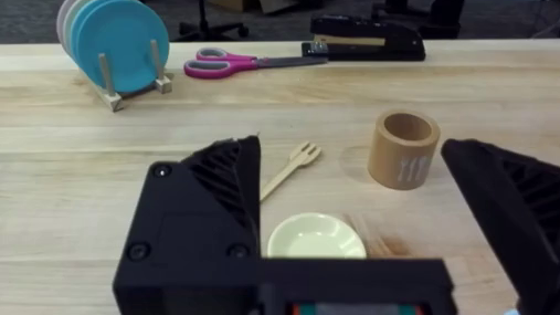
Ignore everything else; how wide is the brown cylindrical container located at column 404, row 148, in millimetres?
55 mm

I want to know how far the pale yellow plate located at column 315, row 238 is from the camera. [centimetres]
34.6 cm

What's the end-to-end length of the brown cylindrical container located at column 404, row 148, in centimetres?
7.7 cm

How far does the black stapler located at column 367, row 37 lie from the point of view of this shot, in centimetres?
59.1 cm

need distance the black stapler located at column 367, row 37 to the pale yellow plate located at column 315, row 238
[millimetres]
349 mm

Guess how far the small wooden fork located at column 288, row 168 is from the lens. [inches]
16.3 in

